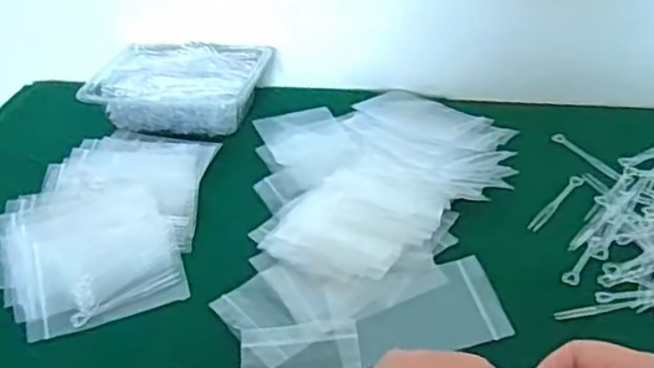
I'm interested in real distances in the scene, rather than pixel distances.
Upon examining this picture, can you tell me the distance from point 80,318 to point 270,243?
0.506ft

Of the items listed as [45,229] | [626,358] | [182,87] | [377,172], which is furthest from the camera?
[182,87]

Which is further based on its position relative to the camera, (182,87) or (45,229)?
(182,87)

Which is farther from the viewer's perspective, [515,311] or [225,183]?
[225,183]

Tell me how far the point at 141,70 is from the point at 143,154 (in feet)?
0.36

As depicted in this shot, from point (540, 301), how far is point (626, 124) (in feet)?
0.87

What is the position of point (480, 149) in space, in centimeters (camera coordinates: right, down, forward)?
(14.0, -3.1, 63.7)

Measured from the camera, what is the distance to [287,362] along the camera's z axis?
482mm

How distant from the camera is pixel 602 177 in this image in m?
0.61

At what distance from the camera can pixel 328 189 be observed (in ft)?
1.98

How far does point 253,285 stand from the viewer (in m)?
0.54

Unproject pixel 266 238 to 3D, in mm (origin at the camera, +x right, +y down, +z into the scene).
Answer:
(-49, 44, 564)

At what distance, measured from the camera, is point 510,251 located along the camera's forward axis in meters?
0.56

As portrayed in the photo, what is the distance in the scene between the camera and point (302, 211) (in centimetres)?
57.9

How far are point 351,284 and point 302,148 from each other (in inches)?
7.06

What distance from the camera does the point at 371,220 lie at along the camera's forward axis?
55.2 cm

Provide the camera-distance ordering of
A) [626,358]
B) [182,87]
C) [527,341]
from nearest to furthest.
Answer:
[626,358]
[527,341]
[182,87]

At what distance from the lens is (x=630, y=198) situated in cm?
58.3

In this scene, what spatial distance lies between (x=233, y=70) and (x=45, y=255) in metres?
0.27

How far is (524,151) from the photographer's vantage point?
65.0 cm

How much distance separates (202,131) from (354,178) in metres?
0.18

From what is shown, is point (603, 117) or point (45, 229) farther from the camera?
point (603, 117)

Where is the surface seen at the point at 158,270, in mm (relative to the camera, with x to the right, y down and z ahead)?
(-134, 69, 558)
